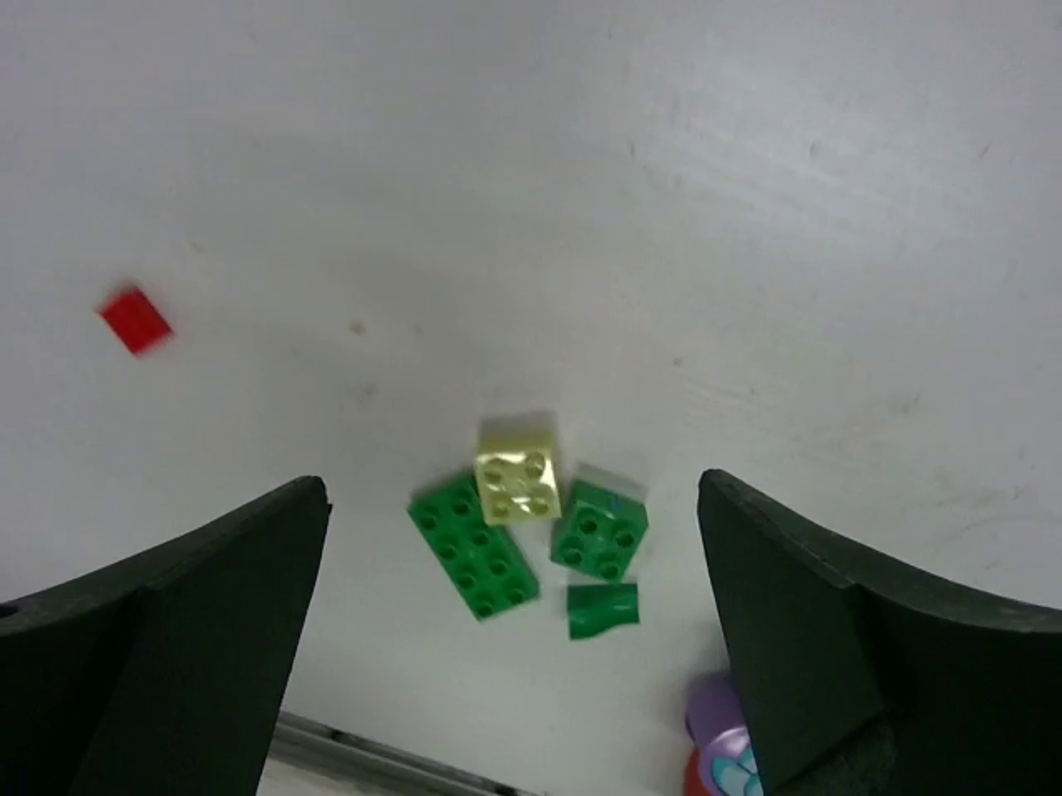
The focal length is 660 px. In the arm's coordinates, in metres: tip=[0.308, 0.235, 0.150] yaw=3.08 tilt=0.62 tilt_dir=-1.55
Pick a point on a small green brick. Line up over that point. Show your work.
Small green brick: at (488, 571)
Going straight down, the gripper lands at: (541, 374)
Error right in the picture ~ -0.024 m
Error up in the picture ~ -0.086 m
Picture right, in the arm's axes = (cos(yaw), sin(yaw)) = (cos(3.08), sin(3.08)) = (-0.998, 0.062)
Picture up, in the arm's axes = (-sin(yaw), cos(yaw)) = (-0.062, -0.998)
Move = error right * picture right + error up * picture up = -0.024 * (-0.998, 0.062) + (-0.086) * (-0.062, -0.998) = (0.029, 0.084) m
Goal = tip + move = (0.308, 0.235) + (0.029, 0.084) = (0.337, 0.319) m
Length of the move = sqrt(0.029**2 + 0.084**2) = 0.089 m
Lined up to begin with (within 0.02 m)? 0.089 >= 0.02, so no
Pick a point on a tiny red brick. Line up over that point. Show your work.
Tiny red brick: at (130, 315)
Going straight down, the gripper lands at: (541, 374)
Error right in the picture ~ -0.167 m
Error up in the picture ~ 0.026 m
Picture right, in the arm's axes = (cos(yaw), sin(yaw)) = (cos(3.08), sin(3.08)) = (-0.998, 0.062)
Picture up, in the arm's axes = (-sin(yaw), cos(yaw)) = (-0.062, -0.998)
Move = error right * picture right + error up * picture up = -0.167 * (-0.998, 0.062) + 0.026 * (-0.062, -0.998) = (0.165, -0.036) m
Goal = tip + move = (0.308, 0.235) + (0.165, -0.036) = (0.473, 0.199) m
Length of the move = sqrt(0.165**2 + (-0.036)**2) = 0.169 m
Lined up to begin with (within 0.02 m)? 0.169 >= 0.02, so no
